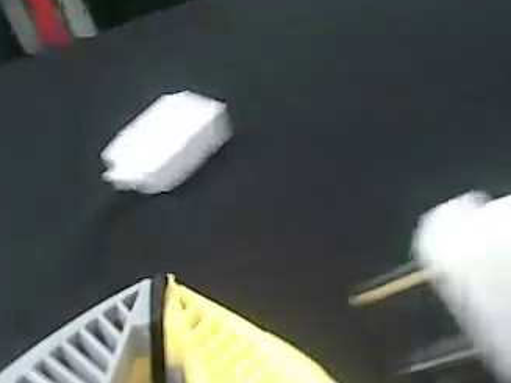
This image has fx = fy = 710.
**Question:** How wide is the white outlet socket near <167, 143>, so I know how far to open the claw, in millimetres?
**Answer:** 61 millimetres.

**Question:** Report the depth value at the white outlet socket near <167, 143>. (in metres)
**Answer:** 0.316 metres.

